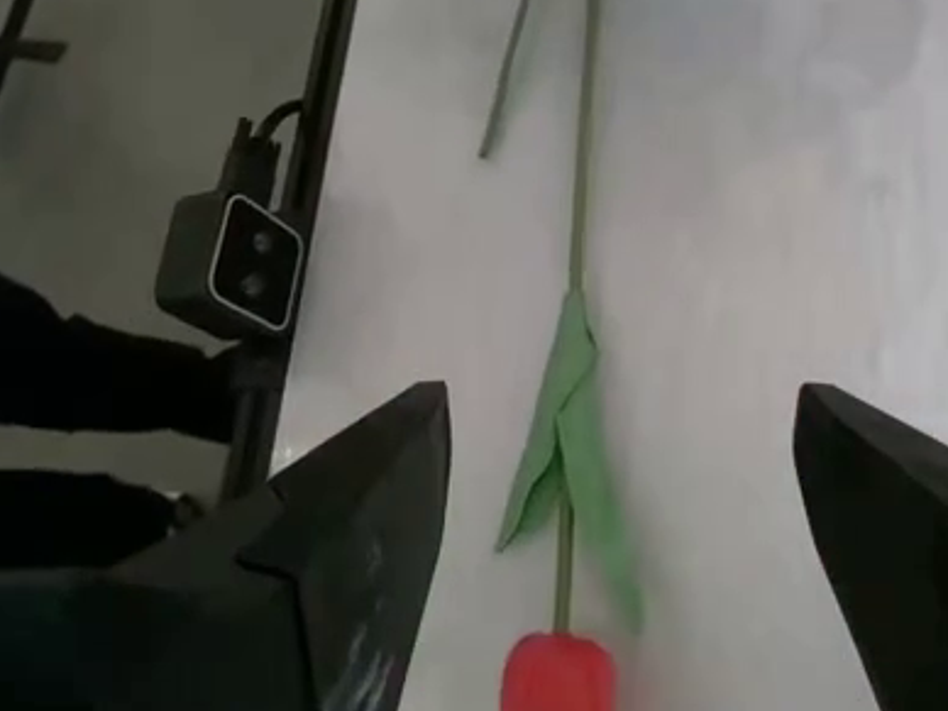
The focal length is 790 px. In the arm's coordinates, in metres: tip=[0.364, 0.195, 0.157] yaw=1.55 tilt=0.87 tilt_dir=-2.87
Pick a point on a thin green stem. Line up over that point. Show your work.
Thin green stem: pixel (565, 575)
Where the gripper would land: (751, 564)
Offset right in the picture ≈ -0.057 m
Offset up in the picture ≈ -0.002 m
Picture right, in the arm's axes = (cos(yaw), sin(yaw)) = (cos(1.55), sin(1.55)) = (0.021, 1.000)
Picture up, in the arm's axes = (-sin(yaw), cos(yaw)) = (-1.000, 0.021)
Move = offset right × picture right + offset up × picture up = -0.057 × (0.021, 1.000) + (-0.002) × (-1.000, 0.021) = (0.001, -0.057) m
Goal = tip + move = (0.364, 0.195) + (0.001, -0.057) = (0.365, 0.138) m
Distance to move = √(0.001² + (-0.057)²) = 0.057 m
Lined up already (within 0.02 m)? 0.057 ≥ 0.02, so no
